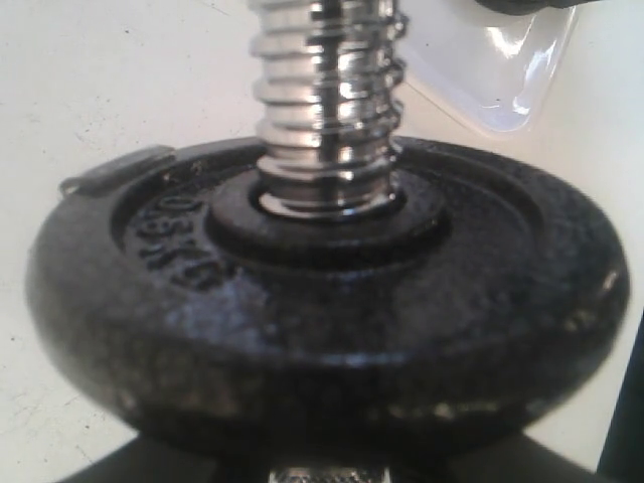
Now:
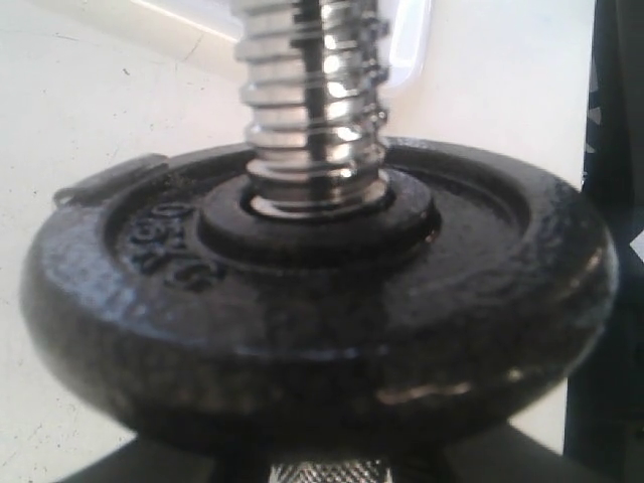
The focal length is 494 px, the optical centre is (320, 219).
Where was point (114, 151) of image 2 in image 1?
[234, 129]
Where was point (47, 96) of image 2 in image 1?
[188, 61]
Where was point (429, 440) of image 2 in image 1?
on the gripper
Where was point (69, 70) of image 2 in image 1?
[213, 43]
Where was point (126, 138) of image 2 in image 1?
[248, 120]
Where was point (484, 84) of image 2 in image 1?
[589, 152]
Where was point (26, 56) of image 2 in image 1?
[178, 19]
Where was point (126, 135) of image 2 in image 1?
[249, 117]
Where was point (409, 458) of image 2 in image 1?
on the gripper
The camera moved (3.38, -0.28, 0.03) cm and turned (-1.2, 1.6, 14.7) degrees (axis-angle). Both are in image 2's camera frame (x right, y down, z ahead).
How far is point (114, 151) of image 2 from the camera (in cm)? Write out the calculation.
Match in image 1: (234, 129)
Lens distortion: small
Corrected for the turn = (234, 129) rotated by (1.2, -1.6, -14.7) degrees = (198, 145)
Parallax in x = 198 - 114 = 84 px
Pixels from centre = 198 - 320 = -122 px
Depth = (focal length × move right - pixels from centre × move ahead) / parallax = (494 × 3.38 - (-122) × 0.03) / 84 = (1669.72 - (-3.66)) / 84 = 1673.38 / 84 = 19.9 cm
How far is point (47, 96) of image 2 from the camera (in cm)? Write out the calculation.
Match in image 1: (188, 61)
Lens distortion: small
Corrected for the turn = (188, 61) rotated by (1.2, -1.6, -14.7) degrees = (135, 89)
Parallax in x = 135 - 47 = 88 px
Pixels from centre = 135 - 320 = -185 px
Depth = (focal length × move right - pixels from centre × move ahead) / parallax = (494 × 3.38 - (-185) × 0.03) / 88 = (1669.72 - (-5.55)) / 88 = 1675.27 / 88 = 19.0 cm
